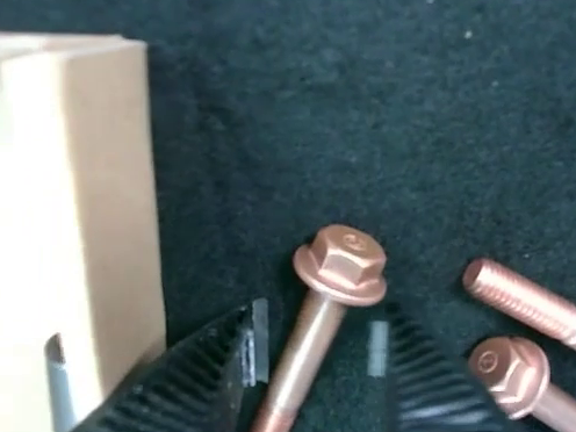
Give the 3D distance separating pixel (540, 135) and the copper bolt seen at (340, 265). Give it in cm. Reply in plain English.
A straight line from pixel (540, 135) to the copper bolt seen at (340, 265) would be 5.2 cm long.
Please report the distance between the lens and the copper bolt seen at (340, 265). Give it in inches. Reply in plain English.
The copper bolt seen at (340, 265) sits 4.5 in from the camera.
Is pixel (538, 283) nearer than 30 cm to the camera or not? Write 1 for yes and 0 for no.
1
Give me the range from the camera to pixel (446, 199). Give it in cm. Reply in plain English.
Relative to the camera, pixel (446, 199) sits at a depth of 12.1 cm.
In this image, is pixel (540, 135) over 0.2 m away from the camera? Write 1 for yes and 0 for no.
0
